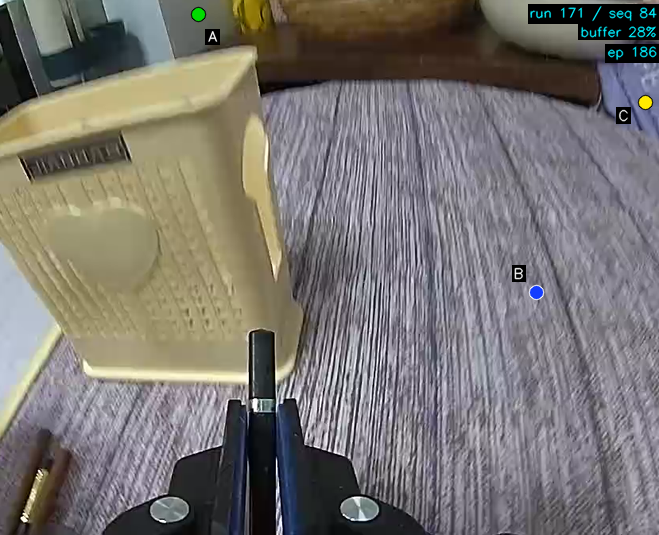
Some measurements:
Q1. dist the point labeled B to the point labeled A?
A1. roughly 38.1 in

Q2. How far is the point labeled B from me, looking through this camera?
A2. roughly 11.1 in

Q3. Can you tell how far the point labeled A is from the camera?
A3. roughly 37.4 in

